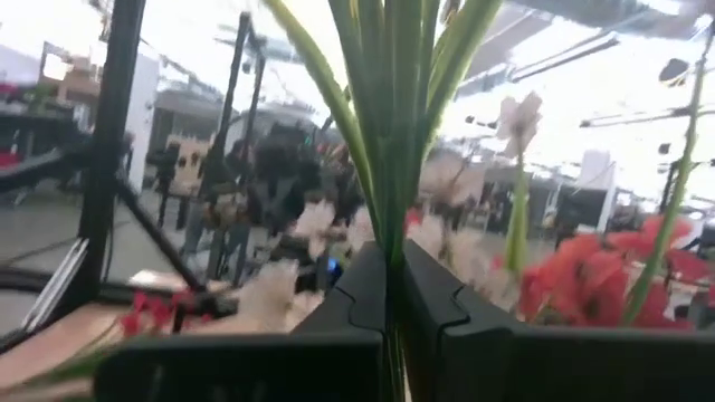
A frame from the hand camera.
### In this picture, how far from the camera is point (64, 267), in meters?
0.59 metres.

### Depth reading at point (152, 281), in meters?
0.71 metres.

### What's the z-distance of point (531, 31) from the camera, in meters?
3.31 metres.

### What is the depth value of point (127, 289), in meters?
0.66 metres.

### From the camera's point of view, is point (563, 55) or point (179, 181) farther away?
Point (563, 55).

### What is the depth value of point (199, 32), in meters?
3.14 metres.

